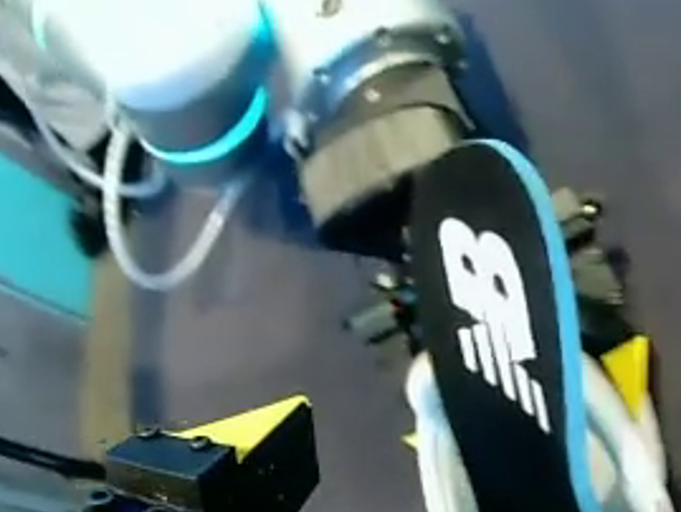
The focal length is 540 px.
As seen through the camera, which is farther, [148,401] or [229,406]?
[148,401]

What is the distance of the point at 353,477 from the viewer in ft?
1.04

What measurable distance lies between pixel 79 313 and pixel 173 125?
2454 mm

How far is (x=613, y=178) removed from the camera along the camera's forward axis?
27.5cm

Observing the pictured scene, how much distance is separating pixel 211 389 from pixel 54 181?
2.52 meters

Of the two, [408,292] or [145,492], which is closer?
[145,492]

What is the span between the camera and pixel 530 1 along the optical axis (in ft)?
1.21

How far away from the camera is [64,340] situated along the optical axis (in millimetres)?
2290

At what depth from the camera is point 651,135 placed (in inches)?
10.54

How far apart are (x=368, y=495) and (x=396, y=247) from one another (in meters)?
0.17

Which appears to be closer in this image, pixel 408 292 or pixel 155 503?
pixel 155 503

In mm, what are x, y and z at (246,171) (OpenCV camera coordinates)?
(-73, -62, 398)

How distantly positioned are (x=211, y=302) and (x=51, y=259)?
231.5 centimetres

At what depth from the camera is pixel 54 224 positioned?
2425 millimetres

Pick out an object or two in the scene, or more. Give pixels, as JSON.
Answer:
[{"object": "insole", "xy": [510, 432]}]

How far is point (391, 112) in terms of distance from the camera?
7.58 inches

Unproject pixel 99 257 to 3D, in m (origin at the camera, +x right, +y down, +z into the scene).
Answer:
(-1.254, 0.028, 2.549)

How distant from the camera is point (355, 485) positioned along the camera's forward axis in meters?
0.31
